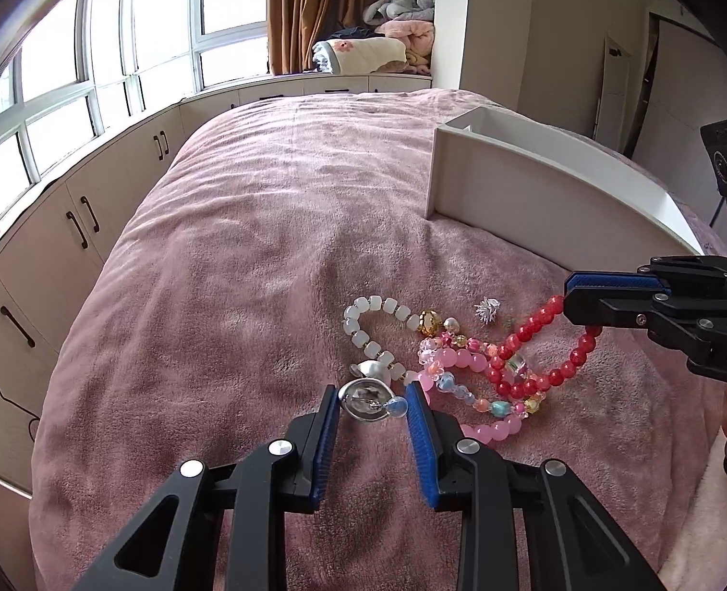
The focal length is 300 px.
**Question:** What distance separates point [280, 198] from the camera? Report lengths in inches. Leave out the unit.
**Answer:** 11.1

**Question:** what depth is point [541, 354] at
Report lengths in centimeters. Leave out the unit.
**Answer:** 18.0

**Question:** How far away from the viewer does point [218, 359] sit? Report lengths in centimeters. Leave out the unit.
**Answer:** 16.5

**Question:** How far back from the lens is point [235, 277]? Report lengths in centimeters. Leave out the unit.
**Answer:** 21.4

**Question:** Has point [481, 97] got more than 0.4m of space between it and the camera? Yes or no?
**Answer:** Yes

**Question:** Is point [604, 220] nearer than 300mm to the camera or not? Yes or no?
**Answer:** Yes

